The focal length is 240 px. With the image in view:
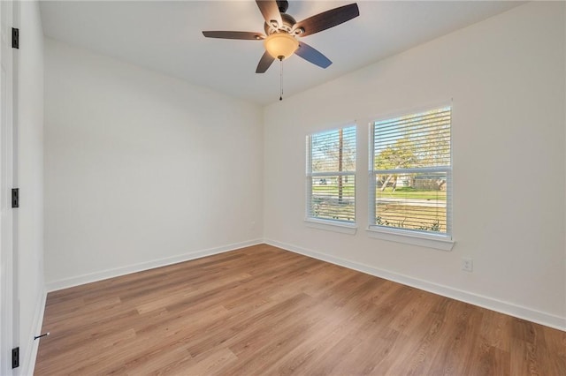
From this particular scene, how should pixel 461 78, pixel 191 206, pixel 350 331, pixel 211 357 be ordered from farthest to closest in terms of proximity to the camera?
pixel 191 206 > pixel 461 78 > pixel 350 331 > pixel 211 357

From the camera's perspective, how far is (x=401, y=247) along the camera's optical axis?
9.38 ft

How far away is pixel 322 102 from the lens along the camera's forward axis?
3.73 meters

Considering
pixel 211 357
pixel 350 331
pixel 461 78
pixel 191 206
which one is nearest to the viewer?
pixel 211 357

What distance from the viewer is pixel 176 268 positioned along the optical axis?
129 inches

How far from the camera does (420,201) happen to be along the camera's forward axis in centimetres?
275

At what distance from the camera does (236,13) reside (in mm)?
2195

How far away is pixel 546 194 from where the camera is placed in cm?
201

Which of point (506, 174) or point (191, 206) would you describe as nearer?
point (506, 174)

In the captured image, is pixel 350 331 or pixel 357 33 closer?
pixel 350 331

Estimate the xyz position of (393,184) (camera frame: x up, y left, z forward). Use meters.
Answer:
(0.04, -1.38, 2.96)

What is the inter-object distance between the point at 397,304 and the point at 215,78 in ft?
12.1

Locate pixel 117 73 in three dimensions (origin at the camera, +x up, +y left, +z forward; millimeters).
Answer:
(1455, 2107, 3012)

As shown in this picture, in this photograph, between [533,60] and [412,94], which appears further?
[412,94]

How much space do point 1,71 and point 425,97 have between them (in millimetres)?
3335

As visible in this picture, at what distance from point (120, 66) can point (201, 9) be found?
1607 millimetres

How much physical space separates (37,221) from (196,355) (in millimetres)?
1794

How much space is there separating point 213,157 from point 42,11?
2.37 metres

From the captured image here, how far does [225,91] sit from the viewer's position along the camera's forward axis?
3994 mm

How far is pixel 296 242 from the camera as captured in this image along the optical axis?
412cm

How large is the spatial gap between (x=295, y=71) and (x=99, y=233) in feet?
10.7

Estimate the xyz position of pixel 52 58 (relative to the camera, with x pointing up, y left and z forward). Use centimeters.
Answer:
(141, 252, 259)

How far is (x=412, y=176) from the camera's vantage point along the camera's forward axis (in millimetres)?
2805
